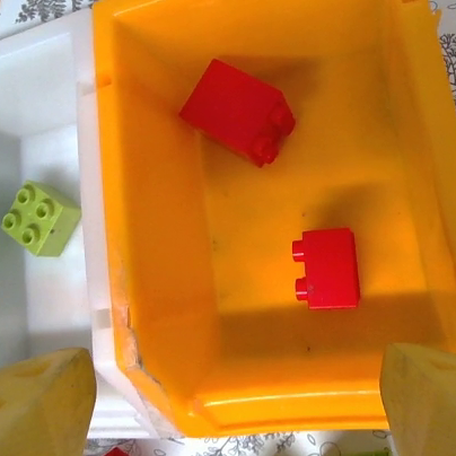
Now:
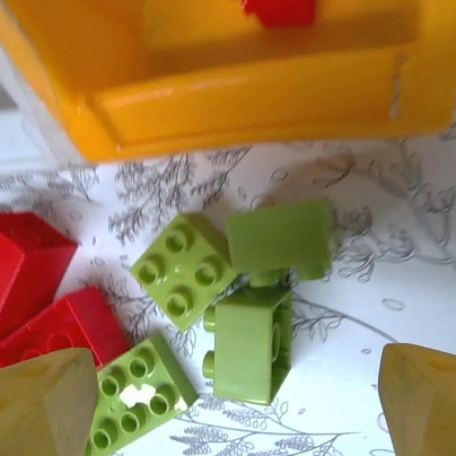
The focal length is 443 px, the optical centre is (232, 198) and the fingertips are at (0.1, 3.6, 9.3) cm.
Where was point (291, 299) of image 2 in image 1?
out of view
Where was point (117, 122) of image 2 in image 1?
[215, 413]
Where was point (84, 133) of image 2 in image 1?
[190, 426]
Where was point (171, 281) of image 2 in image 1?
out of view
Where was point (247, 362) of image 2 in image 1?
out of view
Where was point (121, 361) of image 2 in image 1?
out of view
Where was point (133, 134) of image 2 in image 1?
[230, 423]
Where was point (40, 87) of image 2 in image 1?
[159, 403]
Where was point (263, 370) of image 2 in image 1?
out of view
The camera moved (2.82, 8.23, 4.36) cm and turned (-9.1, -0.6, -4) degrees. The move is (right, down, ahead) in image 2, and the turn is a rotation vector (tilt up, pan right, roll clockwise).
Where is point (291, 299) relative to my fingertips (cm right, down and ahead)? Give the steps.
Match in image 1: out of view, so can't triangulate
Estimated depth ~ 16.4 cm
Right of the camera = (x - centre x) * depth / focal length = (291 - 232) * 16.4 / 443 = 2.2 cm
Down from the camera = (y - centre y) * depth / focal length = (299 - 198) * 16.4 / 443 = 3.7 cm
From the fingertips = (right, down, depth) - fingertips = (2.2, 3.7, 16.4) - (0.1, 3.6, 9.3) = (2.1, 0.1, 7.1) cm
Between the fingers? no
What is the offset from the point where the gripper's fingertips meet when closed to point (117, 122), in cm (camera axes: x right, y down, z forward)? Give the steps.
Match in image 1: (215, 413)
Lens distortion: small
Corrected for the turn = (215, 413) rotated by (9.1, 0.6, 4) degrees = (209, 330)
Shift in y = 330 - 122 = 208 px
Pixels from centre = 330 - 198 = 132 px
Depth = (focal length * move down - pixels from centre * move ahead) / shift = (443 * 8.23 - 132 * 4.36) / 208 = (3645.89 - 575.52) / 208 = 3070.37 / 208 = 14.8 cm
Right of the camera = (x - centre x) * depth / focal length = (117 - 232) * 14.8 / 443 = -3.8 cm
Down from the camera = (y - centre y) * depth / focal length = (122 - 198) * 14.8 / 443 = -2.5 cm
From the fingertips = (right, down, depth) - fingertips = (-3.8, -2.5, 14.8) - (0.1, 3.6, 9.3) = (-3.9, -6.1, 5.5) cm
Between the fingers? no
